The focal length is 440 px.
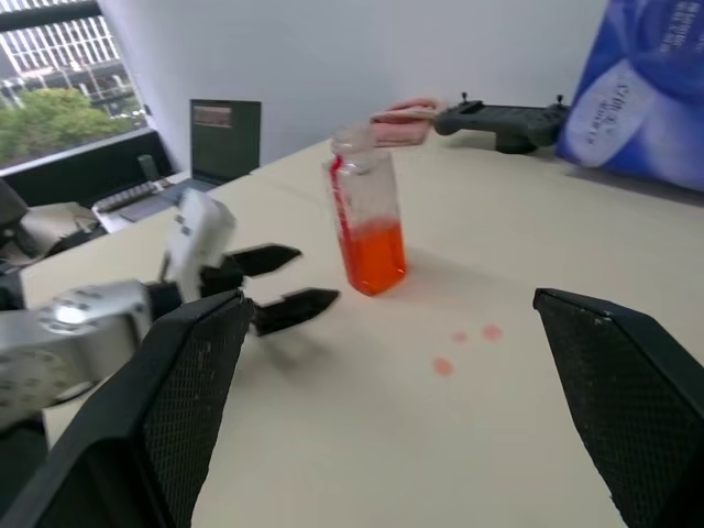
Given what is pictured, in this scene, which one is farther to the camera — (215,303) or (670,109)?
(670,109)

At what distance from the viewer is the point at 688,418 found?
6.0cm

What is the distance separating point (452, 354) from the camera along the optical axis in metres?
0.36

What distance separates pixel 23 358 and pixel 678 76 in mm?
655

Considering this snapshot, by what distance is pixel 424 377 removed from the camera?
34.3cm

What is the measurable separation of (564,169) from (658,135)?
0.15 meters

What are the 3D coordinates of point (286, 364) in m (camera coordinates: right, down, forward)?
(-0.054, 0.090, 0.380)

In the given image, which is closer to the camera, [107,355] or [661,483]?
[661,483]

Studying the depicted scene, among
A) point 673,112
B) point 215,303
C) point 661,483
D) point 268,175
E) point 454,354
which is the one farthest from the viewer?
point 268,175

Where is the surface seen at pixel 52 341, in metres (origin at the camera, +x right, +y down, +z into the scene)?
(-0.193, 0.052, 0.279)

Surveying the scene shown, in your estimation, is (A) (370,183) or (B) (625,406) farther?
(A) (370,183)

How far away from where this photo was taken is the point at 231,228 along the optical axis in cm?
31.9

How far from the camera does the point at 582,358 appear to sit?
0.08 metres

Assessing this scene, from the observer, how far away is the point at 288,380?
365 millimetres

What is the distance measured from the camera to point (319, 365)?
37.3 cm

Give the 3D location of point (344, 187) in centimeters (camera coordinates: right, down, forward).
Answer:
(-0.3, -6.5, 38.0)

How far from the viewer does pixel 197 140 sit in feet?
3.98

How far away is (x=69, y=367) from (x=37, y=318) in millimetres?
42

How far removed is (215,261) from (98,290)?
0.09 m

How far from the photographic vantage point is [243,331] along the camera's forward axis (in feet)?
0.33

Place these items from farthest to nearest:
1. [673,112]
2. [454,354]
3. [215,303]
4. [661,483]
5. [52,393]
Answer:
[673,112] → [454,354] → [52,393] → [215,303] → [661,483]

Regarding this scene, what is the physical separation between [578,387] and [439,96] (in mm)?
918

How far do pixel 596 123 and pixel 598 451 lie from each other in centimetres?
56.6
